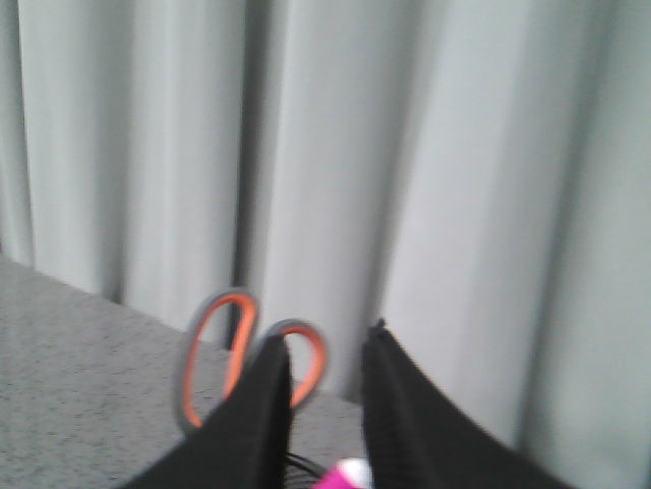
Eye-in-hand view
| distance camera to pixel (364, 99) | 392 millimeters |
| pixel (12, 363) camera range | 420 millimeters |
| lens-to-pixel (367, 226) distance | 427 millimeters |
